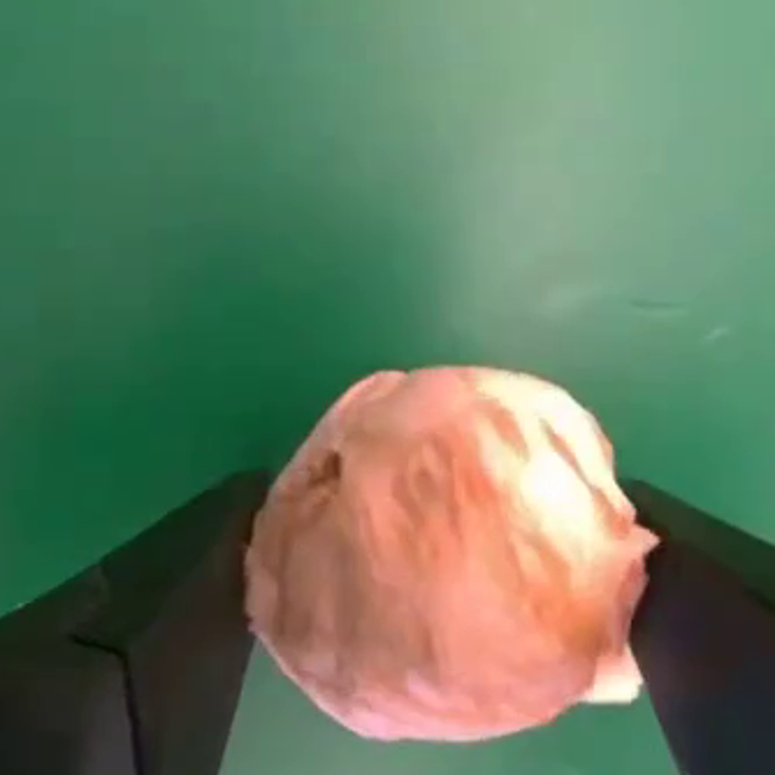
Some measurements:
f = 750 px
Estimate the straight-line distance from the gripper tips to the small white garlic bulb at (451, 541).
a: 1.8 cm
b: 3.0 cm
b: 3.0 cm
